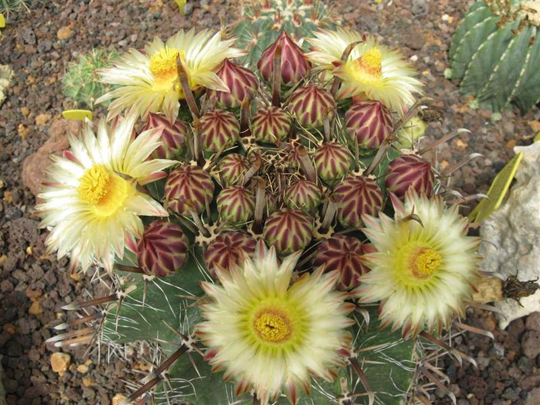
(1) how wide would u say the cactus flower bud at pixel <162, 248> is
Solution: 2.3 cm
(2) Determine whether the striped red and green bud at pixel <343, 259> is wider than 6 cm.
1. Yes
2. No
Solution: 2. No
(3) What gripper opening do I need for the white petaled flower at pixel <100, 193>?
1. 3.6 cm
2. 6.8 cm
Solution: 2. 6.8 cm
